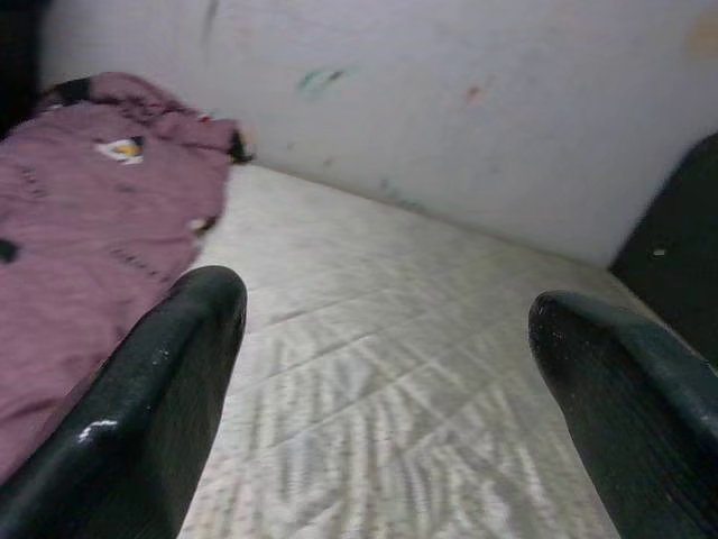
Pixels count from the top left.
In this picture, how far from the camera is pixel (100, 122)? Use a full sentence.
In camera coordinates, pixel (100, 122) has a depth of 100.3 centimeters.

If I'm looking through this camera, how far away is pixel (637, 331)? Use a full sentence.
Measured from the camera, pixel (637, 331) is 7.2 centimeters away.

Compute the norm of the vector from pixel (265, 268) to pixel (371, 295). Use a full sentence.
As the crow flies, pixel (265, 268) to pixel (371, 295) is 20.5 centimeters.

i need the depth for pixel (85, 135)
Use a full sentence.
In this image, the depth of pixel (85, 135) is roughly 95.0 centimeters.

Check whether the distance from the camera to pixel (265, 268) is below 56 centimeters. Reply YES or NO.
NO.

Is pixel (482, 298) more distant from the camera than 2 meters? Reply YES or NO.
NO.

